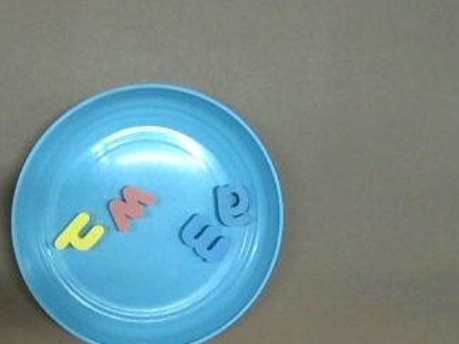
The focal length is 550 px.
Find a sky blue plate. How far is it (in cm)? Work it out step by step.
Pixel: (148, 211)
Opposite edges: (12, 218), (282, 218)
Size in pixels = 282 − 12 = 270 px
Actual size ≈ 19.6 cm
Depth = focal length × actual size / size in pixels = 550 × 19.6 / 270 = 39.9 cm
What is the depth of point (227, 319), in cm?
41.0
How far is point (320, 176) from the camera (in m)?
0.44
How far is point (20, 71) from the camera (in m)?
0.40
